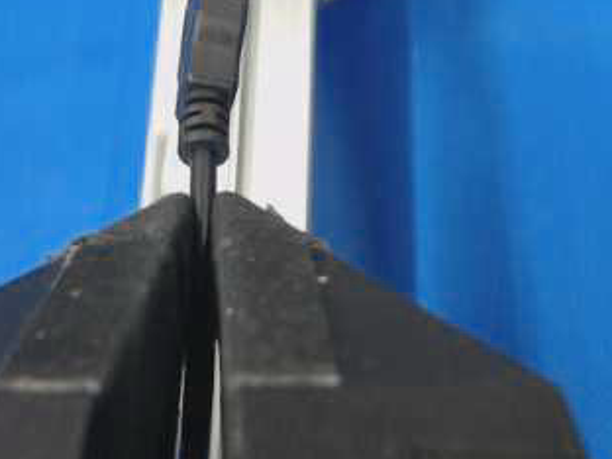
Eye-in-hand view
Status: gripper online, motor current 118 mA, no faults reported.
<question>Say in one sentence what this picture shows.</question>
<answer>A dark two-fingered gripper is closed around or near a black cable with a connector on its end, in front of a white strip and a blue background.</answer>
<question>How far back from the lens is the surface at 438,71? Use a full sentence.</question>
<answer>In camera coordinates, the surface at 438,71 has a depth of 26.9 cm.</answer>
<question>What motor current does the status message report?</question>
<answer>118 mA</answer>
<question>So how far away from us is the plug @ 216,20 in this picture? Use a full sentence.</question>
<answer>The estimated depth of the plug @ 216,20 from the camera is 16.9 cm.</answer>
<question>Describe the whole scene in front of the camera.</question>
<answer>Two dark gripper fingers reach in from the bottom of the view, with a black cable running between them. The cable leads up to a black connector lying over a long white strip or rail. The surroundings on both sides are bright blue.</answer>
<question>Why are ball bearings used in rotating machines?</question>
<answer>They reduce friction between moving parts so that shafts can turn smoothly.</answer>
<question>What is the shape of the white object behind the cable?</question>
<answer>Long, straight and narrow</answer>
